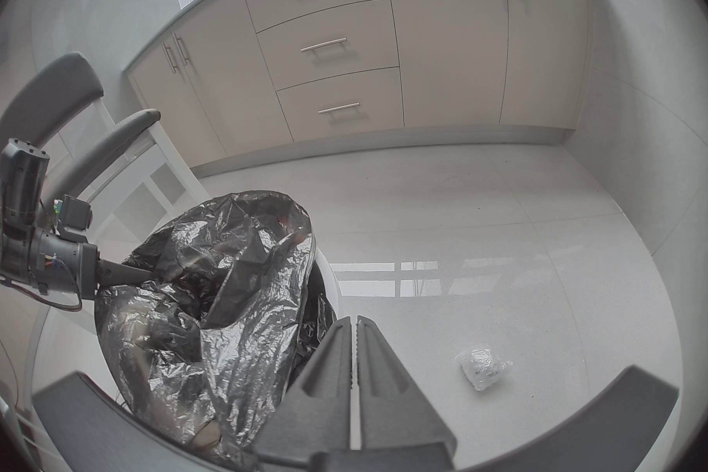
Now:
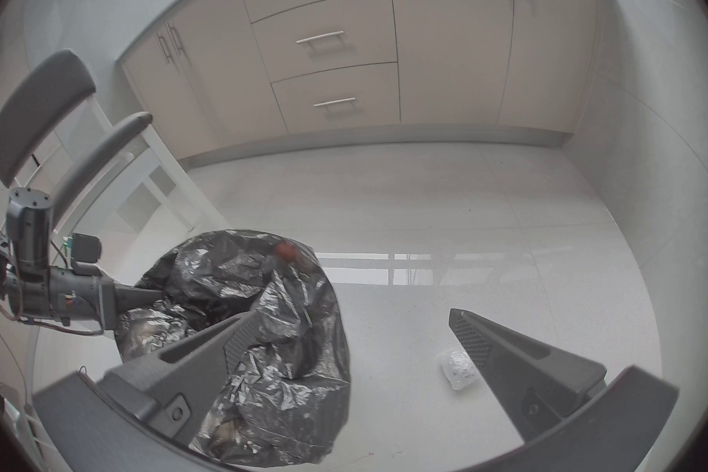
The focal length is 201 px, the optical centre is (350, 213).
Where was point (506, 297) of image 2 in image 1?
[522, 292]
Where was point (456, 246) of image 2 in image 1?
[468, 243]
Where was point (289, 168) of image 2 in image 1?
[294, 175]
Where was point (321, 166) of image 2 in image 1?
[327, 172]
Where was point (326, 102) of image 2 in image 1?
[330, 108]
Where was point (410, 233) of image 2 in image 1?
[419, 233]
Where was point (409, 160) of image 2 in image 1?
[414, 163]
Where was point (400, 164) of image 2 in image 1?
[405, 167]
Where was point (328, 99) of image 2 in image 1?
[332, 106]
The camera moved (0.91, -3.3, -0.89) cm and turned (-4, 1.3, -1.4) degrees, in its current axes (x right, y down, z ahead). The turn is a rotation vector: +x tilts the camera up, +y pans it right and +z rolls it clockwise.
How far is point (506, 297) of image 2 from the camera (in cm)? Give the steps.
In image 1: (522, 292)
Lens distortion: too large to triangulate
Depth ≈ 35.6 cm
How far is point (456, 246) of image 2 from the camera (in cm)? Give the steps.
In image 1: (468, 243)
Lens distortion: too large to triangulate
Depth ≈ 46.8 cm
